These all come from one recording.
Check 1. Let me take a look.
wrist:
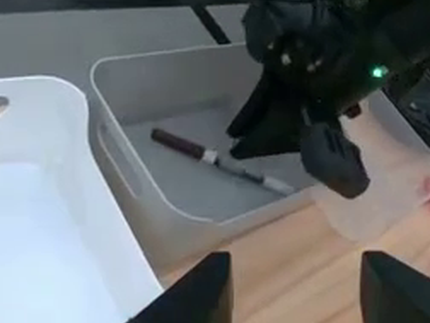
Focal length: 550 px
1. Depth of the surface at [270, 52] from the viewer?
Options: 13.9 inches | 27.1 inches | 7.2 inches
13.9 inches
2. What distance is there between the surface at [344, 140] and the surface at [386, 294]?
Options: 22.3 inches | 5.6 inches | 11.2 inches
11.2 inches
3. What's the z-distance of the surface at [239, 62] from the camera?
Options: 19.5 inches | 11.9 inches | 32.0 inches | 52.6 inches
19.5 inches
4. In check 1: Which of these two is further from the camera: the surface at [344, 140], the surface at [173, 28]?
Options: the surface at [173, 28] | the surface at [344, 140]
the surface at [173, 28]
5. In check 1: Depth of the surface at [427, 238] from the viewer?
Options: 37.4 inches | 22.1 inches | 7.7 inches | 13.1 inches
22.1 inches
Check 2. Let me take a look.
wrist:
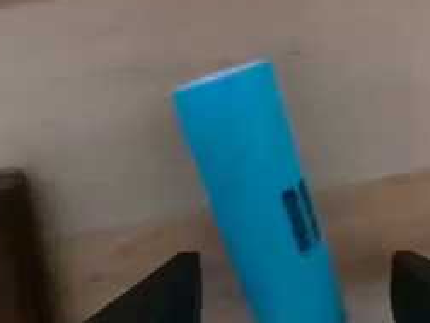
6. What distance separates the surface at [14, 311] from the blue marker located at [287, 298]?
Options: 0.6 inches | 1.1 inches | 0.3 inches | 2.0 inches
2.0 inches
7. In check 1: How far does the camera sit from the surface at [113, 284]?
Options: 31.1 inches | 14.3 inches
14.3 inches
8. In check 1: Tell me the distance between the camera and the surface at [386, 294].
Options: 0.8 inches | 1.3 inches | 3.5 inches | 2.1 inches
3.5 inches
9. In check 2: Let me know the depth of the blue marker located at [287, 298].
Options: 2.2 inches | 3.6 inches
3.6 inches
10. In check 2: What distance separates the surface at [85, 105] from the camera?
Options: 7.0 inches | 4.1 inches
4.1 inches
